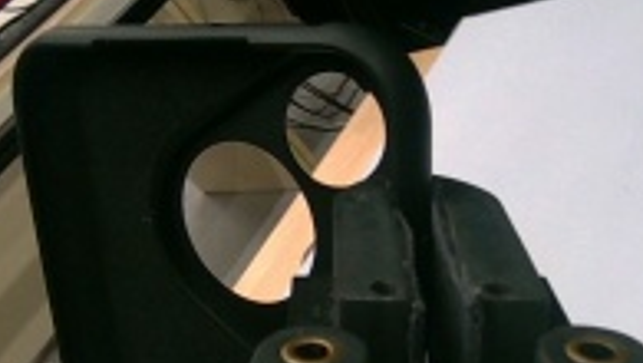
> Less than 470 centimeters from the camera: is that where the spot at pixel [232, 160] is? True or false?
True.
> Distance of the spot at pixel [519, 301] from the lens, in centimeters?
About 7.8 centimeters.
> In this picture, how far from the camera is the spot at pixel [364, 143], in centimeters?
About 63.9 centimeters.
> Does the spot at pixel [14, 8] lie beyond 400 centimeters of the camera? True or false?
False.
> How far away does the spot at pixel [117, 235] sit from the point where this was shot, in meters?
About 0.150 meters.
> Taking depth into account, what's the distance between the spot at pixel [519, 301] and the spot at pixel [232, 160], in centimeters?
About 201.1 centimeters.
